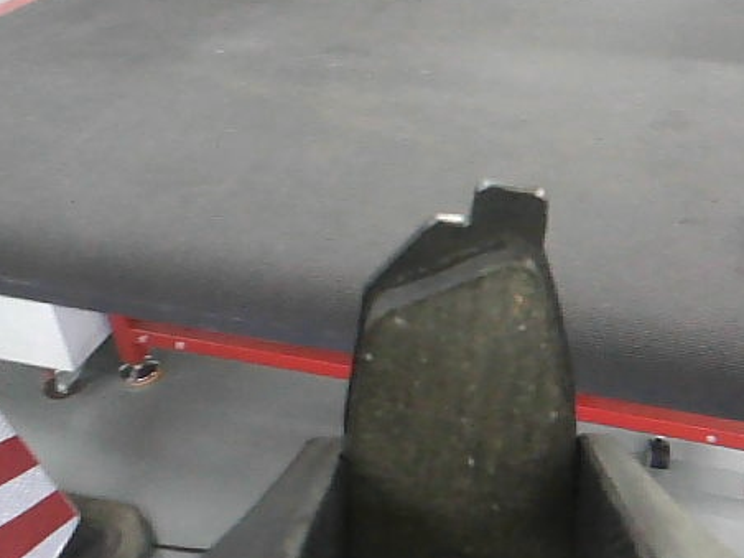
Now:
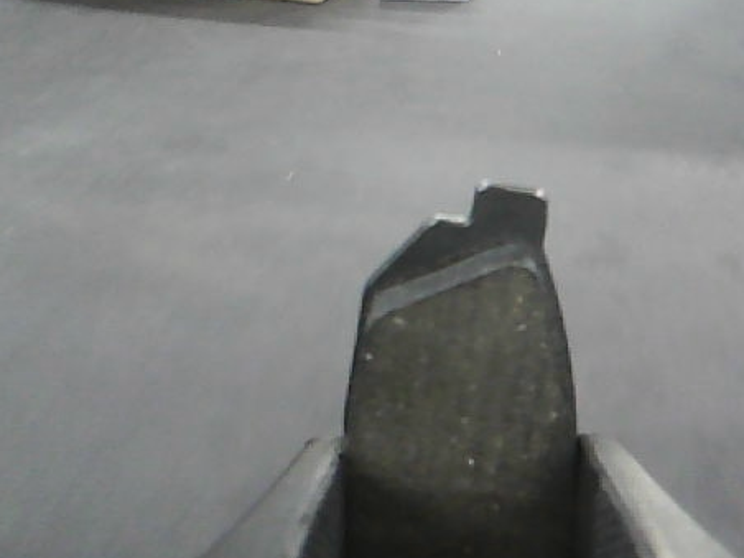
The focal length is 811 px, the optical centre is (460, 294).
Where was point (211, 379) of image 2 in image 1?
[394, 184]
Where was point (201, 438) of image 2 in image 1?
[395, 213]
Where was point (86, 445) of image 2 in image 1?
[317, 214]
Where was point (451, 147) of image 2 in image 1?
[547, 56]
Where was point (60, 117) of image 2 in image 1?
[237, 31]
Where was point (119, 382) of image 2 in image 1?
[330, 184]
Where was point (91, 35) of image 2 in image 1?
out of view
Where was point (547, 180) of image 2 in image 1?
[626, 77]
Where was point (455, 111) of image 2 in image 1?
[547, 33]
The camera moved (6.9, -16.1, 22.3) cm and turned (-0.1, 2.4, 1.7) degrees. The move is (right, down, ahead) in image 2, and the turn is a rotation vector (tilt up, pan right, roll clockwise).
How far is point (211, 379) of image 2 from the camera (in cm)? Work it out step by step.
Match in image 1: (394, 184)
Lens distortion: small
Corrected for the turn = (394, 184) rotated by (0.1, -2.4, -1.7) degrees = (356, 185)
Disparity in y = 185 - 379 = -194 px
Pixels from centre = 185 - 294 = -109 px
Depth = (focal length * move down - pixels from centre * move ahead) / disparity = (811 * (-16.1) - (-109) * 22.3) / (-194) = (-13057.1 - (-2430.7)) / (-194) = -10626.4 / (-194) = 54.8 cm
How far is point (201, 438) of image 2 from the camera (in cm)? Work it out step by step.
Match in image 1: (395, 213)
Lens distortion: small
Corrected for the turn = (395, 213) rotated by (0.1, -2.4, -1.7) degrees = (358, 214)
Disparity in y = 214 - 438 = -224 px
Pixels from centre = 214 - 294 = -80 px
Depth = (focal length * move down - pixels from centre * move ahead) / disparity = (811 * (-16.1) - (-80) * 22.3) / (-224) = (-13057.1 - (-1784)) / (-224) = -11273.1 / (-224) = 50.3 cm
